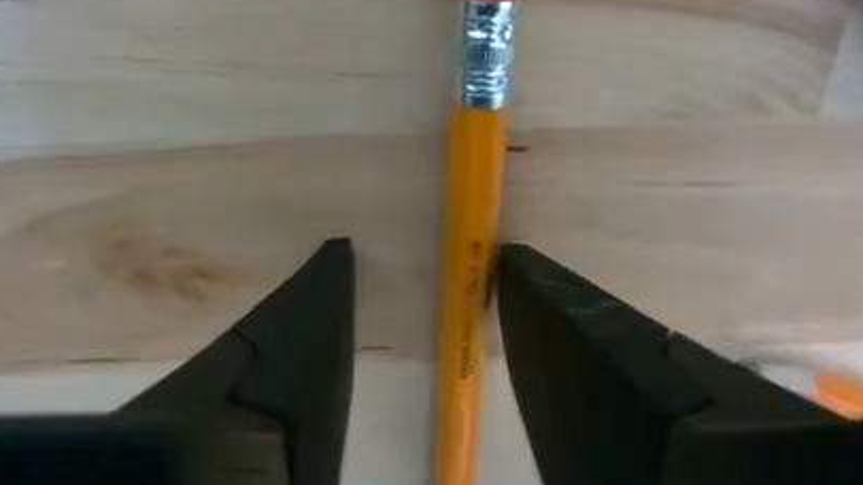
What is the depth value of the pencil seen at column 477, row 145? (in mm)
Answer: approx. 92 mm
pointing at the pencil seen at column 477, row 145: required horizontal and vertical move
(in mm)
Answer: 4 mm to the right / 25 mm up
